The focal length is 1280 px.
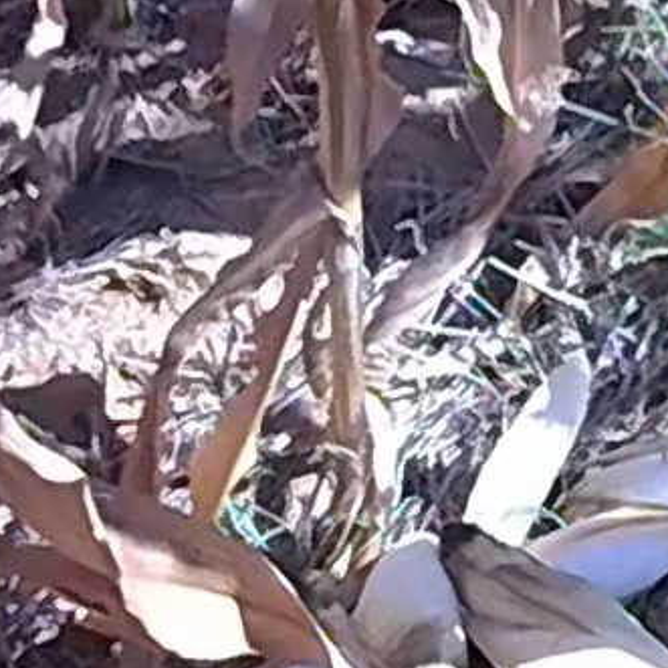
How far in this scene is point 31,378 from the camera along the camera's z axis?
111.5 centimetres

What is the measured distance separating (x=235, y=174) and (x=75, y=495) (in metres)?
0.718

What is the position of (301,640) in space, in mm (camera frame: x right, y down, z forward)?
(-21, 192, 792)

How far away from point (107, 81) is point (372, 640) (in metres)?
0.666

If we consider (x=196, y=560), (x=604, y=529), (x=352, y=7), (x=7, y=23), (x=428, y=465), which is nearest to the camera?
(x=352, y=7)

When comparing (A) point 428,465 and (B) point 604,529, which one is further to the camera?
(A) point 428,465

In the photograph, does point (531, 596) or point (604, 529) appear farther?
point (604, 529)

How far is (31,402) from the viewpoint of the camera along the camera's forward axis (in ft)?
3.620

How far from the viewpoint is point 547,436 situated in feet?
3.305

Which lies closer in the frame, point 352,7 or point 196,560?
point 352,7

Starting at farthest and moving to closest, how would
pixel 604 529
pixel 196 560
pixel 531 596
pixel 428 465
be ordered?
pixel 428 465, pixel 604 529, pixel 531 596, pixel 196 560

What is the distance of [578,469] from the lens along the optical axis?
103.9 cm

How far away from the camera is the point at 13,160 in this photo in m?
1.254

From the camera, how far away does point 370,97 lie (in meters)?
0.766

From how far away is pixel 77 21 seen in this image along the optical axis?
4.478 feet

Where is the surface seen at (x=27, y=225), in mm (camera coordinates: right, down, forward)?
(-274, -95, 1194)

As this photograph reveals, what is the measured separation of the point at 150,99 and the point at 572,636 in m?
0.737

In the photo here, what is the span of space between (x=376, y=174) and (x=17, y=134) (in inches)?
13.65

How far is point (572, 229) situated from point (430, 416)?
0.230 m

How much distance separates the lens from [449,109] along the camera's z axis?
4.291ft

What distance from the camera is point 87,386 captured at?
1103 mm

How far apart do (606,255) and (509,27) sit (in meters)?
0.371

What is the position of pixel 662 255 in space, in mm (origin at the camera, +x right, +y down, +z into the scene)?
(298, -71, 1157)
